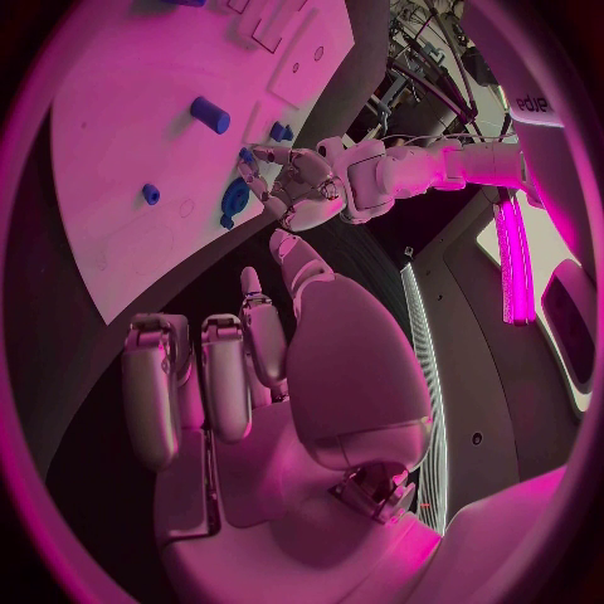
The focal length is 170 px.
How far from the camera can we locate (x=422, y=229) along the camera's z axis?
2360 mm

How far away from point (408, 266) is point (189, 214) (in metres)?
3.324

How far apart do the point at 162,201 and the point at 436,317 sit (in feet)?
8.481

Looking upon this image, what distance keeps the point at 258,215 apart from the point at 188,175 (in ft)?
1.020

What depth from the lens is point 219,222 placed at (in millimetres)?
278

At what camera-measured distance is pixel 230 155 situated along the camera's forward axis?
190 mm

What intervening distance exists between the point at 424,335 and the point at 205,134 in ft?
8.200

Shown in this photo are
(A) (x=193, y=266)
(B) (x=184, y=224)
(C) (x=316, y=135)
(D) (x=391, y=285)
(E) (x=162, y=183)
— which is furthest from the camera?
(D) (x=391, y=285)

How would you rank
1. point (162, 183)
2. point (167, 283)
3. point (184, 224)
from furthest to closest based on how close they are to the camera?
point (167, 283) > point (184, 224) > point (162, 183)

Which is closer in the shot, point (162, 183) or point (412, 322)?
point (162, 183)

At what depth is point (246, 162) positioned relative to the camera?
0.693 ft

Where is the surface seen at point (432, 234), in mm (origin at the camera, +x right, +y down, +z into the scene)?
(2396, -947, 2351)

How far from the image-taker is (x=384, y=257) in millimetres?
2358

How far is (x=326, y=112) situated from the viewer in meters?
0.319

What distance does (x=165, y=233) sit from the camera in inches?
6.73

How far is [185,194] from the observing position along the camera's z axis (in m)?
0.165

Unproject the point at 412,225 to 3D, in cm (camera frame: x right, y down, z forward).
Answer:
(194.0, -102.1, 236.6)

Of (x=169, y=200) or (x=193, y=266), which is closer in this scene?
(x=169, y=200)

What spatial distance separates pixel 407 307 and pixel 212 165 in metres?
2.747

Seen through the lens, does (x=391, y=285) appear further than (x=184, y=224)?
Yes

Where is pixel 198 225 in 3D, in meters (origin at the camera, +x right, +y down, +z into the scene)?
(-0.154, -0.094, 0.227)

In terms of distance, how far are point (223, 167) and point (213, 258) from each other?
19.7 centimetres

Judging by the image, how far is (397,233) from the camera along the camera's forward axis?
2487mm
